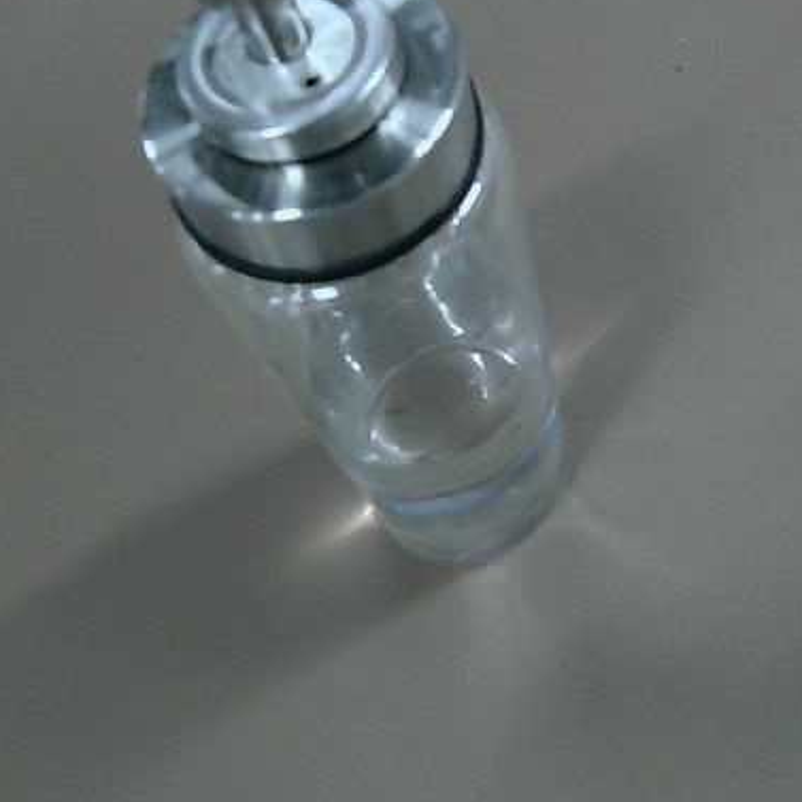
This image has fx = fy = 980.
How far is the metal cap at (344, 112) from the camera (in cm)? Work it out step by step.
True span ≈ 4.9 cm
Opposite edges: (170, 193), (460, 59)
Apparent span = √((460 − 170)² + (193 − 59)²) = 319 px
Distance from the camera = focal length × true span ÷ apparent span = 980 × 4.9 ÷ 319 = 15.1 cm
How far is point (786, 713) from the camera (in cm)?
25.4
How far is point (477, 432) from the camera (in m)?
0.212
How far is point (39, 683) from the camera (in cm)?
27.4
